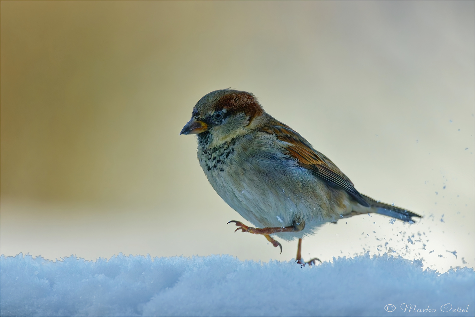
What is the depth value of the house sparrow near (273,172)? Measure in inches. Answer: About 10.9 inches.
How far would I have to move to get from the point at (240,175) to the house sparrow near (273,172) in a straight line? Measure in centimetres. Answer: Roughly 1.8 centimetres.
